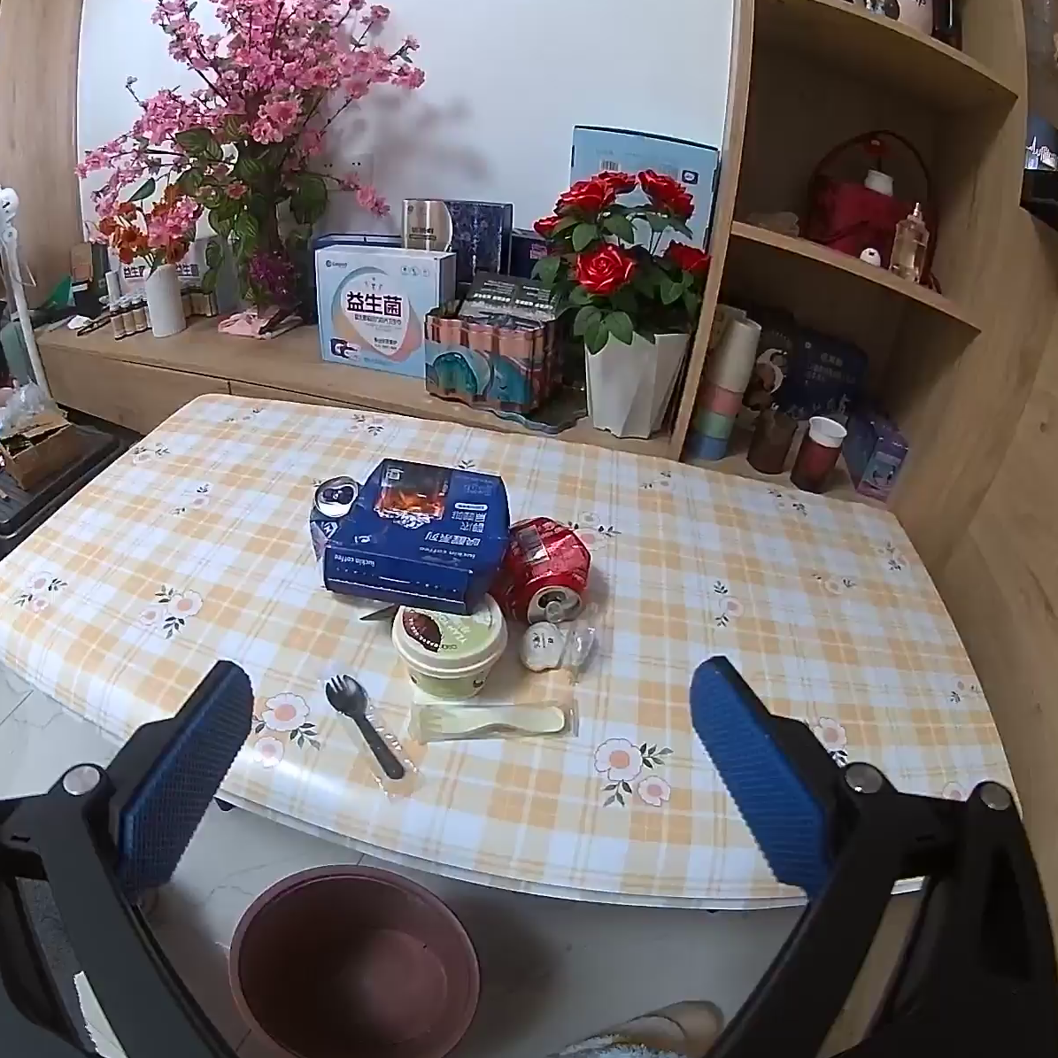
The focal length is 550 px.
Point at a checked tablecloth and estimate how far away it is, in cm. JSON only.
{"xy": [739, 567], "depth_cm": 57.6}
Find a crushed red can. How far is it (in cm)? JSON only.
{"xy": [549, 567], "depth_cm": 50.0}
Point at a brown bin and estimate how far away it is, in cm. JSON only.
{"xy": [354, 970], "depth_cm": 53.6}
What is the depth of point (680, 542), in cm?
61.0
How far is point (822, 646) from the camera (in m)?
0.480
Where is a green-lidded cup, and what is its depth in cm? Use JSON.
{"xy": [449, 643], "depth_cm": 39.6}
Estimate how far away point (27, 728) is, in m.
0.778
